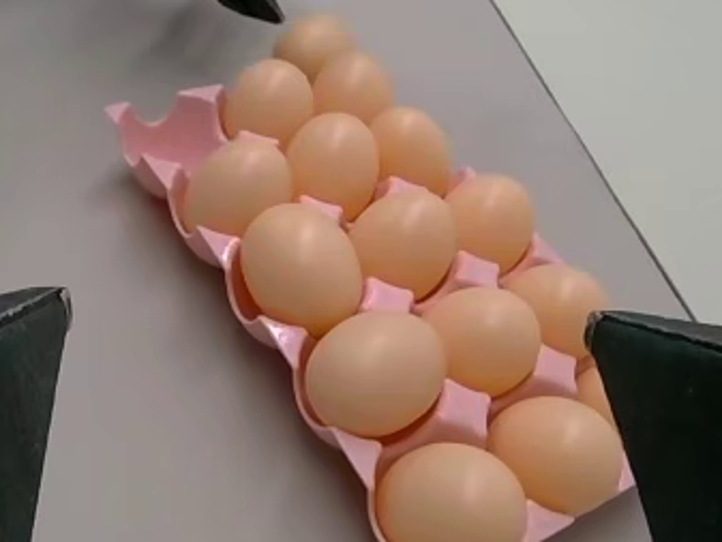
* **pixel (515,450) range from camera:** 0.279 meters
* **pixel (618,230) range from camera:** 0.451 meters
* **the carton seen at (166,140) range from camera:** 0.359 meters
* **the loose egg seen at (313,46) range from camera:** 0.422 meters
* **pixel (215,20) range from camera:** 0.461 meters
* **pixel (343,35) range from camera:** 0.434 meters
